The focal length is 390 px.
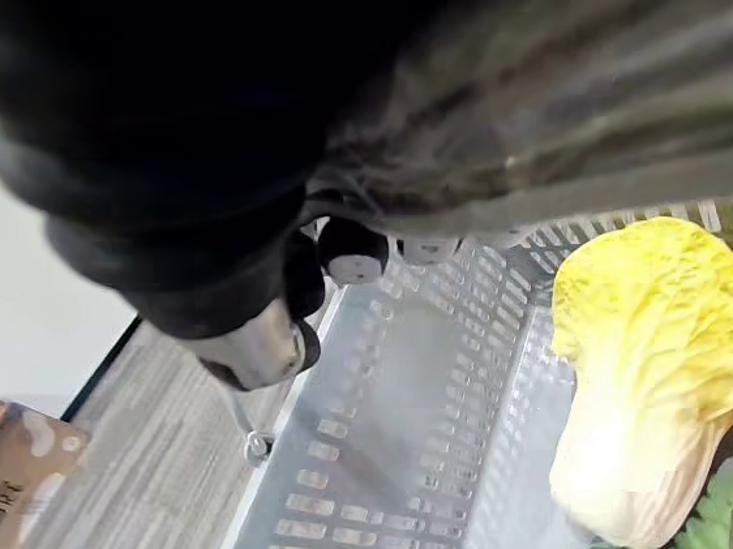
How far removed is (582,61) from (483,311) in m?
0.26

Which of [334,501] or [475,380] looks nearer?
[334,501]

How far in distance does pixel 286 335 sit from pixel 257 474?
0.403 feet

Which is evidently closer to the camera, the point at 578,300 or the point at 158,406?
the point at 578,300

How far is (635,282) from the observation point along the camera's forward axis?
0.22 meters

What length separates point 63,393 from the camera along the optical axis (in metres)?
1.42

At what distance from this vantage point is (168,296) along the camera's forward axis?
64mm

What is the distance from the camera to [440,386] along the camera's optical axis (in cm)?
26.9

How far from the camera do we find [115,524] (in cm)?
91.1

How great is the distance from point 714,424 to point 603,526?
0.248 feet

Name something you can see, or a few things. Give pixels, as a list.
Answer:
- crinkled pale-yellow cabbage (650, 381)

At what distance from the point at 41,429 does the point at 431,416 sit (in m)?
1.43

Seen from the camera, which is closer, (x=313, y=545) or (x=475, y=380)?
(x=313, y=545)

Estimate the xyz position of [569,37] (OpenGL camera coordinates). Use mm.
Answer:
(25, 29, -50)

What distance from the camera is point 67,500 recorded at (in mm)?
1103

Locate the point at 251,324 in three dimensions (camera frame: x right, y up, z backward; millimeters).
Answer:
(-22, -10, -76)

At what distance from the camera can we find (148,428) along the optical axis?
111.1 cm

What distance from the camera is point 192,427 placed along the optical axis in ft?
3.26
